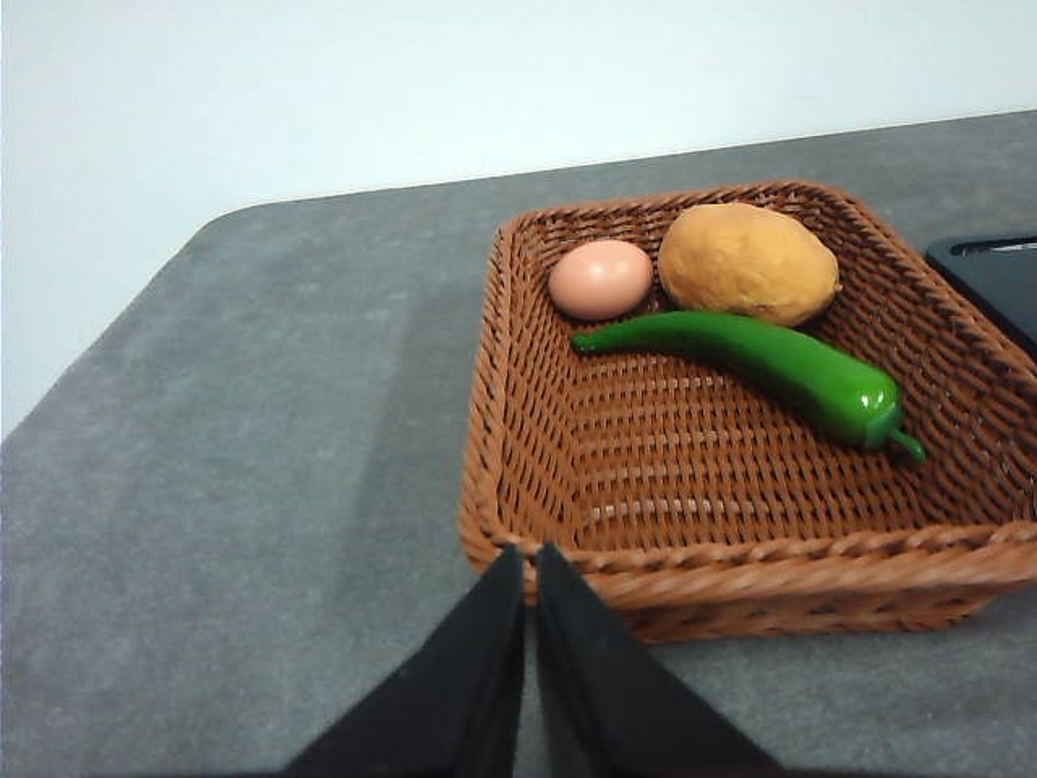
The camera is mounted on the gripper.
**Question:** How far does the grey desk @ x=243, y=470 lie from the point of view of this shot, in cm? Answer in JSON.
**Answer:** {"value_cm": 35.2}

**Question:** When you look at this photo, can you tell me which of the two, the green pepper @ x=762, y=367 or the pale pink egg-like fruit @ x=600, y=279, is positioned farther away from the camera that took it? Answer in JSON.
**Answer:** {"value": "pale pink egg-like fruit"}

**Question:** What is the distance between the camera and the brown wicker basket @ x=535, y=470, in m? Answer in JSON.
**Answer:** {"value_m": 0.271}

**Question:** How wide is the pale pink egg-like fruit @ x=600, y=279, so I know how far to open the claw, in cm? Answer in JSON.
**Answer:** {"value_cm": 5.7}

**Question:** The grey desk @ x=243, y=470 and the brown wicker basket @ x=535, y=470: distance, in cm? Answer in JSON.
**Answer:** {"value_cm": 16.0}

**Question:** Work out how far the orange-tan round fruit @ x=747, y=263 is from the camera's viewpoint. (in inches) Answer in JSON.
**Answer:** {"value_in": 14.0}

